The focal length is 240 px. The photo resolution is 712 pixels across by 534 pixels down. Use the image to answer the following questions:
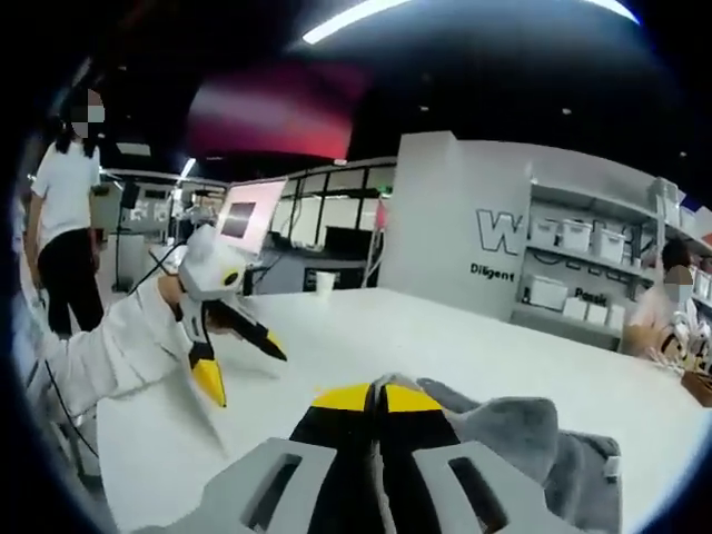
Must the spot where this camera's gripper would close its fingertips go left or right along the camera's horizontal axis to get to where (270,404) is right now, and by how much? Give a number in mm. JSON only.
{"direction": "left", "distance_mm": 137}

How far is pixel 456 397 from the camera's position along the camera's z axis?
309 millimetres

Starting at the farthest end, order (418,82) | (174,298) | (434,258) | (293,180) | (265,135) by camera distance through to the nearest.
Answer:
1. (293,180)
2. (434,258)
3. (418,82)
4. (265,135)
5. (174,298)

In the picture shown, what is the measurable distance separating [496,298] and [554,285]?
75.3 cm

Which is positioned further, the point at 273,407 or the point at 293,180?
the point at 293,180

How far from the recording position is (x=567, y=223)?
4.677 feet

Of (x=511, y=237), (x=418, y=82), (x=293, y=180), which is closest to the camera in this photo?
(x=418, y=82)

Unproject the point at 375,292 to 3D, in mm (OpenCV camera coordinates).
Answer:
(30, 74, 1125)

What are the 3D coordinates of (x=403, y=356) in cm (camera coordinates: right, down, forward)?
(7.2, 16.9, 47.3)

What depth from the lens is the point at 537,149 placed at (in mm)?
1955

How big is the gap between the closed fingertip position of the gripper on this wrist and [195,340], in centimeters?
23.2

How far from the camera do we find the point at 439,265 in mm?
2773

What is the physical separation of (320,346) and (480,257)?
2.49 m

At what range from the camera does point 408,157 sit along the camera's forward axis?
2.90 meters

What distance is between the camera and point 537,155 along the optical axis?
197.0cm

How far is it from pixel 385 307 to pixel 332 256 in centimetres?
211.9

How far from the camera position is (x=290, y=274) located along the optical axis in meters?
2.38

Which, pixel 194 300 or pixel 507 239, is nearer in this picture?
pixel 194 300

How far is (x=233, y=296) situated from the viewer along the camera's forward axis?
306 mm

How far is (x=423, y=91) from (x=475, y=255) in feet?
6.51

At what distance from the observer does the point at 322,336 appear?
0.51 meters

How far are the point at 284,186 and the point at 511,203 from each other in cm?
257.9

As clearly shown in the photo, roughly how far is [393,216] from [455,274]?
1114 mm

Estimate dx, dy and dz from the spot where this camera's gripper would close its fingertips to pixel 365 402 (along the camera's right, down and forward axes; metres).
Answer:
(-0.013, -0.003, -0.040)

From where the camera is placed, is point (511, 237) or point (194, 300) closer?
point (194, 300)

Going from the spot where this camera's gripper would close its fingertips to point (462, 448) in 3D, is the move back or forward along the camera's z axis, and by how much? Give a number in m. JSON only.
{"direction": "back", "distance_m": 0.076}

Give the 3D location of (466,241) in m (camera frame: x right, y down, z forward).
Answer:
(1.148, -0.408, 2.590)
